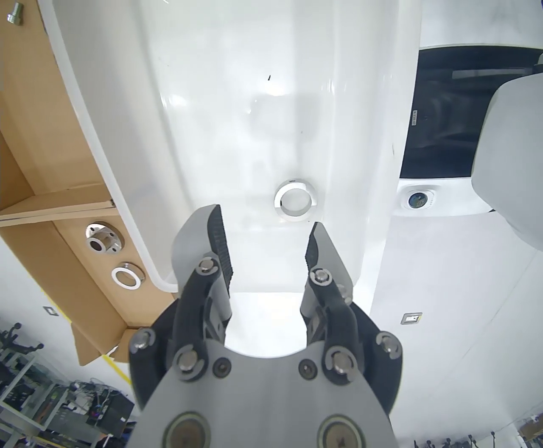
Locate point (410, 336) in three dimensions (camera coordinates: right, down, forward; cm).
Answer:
(116.0, 86.6, 154.6)

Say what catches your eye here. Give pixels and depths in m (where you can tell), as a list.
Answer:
- flat ring (126, 275)
- metal collar (294, 201): 0.242 m
- flanged hub (102, 242): 0.282 m

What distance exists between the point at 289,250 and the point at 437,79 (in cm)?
61.4

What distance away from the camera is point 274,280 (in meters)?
0.317

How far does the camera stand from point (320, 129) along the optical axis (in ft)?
0.676

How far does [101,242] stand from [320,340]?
1.079 feet

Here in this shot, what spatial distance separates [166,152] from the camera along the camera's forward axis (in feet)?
0.751

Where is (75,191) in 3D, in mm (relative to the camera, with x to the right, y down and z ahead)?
(-250, -48, 254)

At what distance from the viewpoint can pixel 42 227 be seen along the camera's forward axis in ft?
0.942

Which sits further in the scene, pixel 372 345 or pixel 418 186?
pixel 418 186

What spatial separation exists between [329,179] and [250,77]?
0.428 ft

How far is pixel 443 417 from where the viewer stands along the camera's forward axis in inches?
91.65

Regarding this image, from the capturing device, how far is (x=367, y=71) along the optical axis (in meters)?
0.177

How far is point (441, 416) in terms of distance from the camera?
2319 mm

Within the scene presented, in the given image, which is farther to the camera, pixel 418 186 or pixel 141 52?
pixel 418 186

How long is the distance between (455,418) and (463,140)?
386.4 cm

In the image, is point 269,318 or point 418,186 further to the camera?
point 418,186

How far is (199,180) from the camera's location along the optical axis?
0.800 feet
